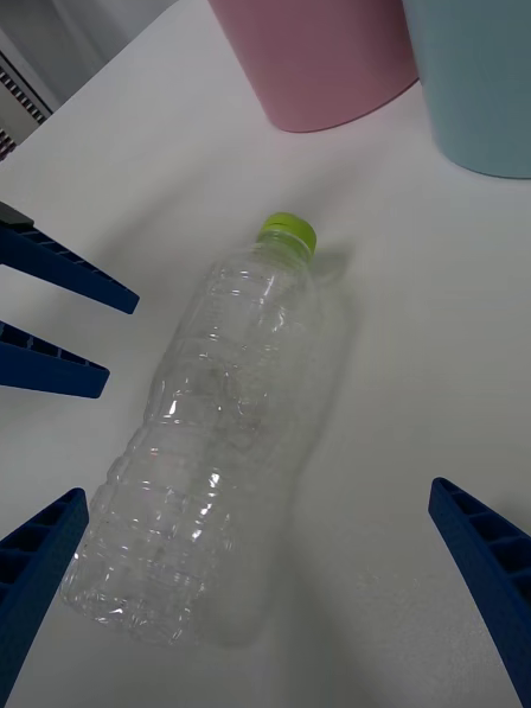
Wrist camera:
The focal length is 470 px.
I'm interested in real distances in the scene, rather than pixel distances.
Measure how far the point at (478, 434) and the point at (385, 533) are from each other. About 0.054 m.
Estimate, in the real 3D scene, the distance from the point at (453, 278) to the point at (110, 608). About 0.209 m.
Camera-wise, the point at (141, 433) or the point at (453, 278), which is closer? The point at (141, 433).
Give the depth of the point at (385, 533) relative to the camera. About 0.183 m.
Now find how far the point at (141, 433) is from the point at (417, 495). About 0.115 m.
